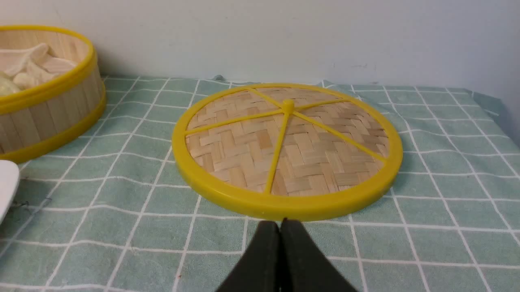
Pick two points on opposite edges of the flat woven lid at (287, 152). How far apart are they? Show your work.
Actual span ≈ 23.6 cm
Edges: (173, 152), (402, 152)
Span in pixels = 402 − 173 = 229 px
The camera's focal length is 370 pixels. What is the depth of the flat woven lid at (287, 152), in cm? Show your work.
Distance from the camera = focal length × actual span ÷ span in pixels = 370 × 23.6 ÷ 229 = 38.1 cm
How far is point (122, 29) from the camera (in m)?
0.531
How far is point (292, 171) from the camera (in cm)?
34.6
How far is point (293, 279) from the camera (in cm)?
8.4
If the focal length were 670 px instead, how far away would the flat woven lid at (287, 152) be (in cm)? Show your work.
Distance from the camera = focal length × actual span ÷ span in pixels = 670 × 23.6 ÷ 229 = 69.0 cm
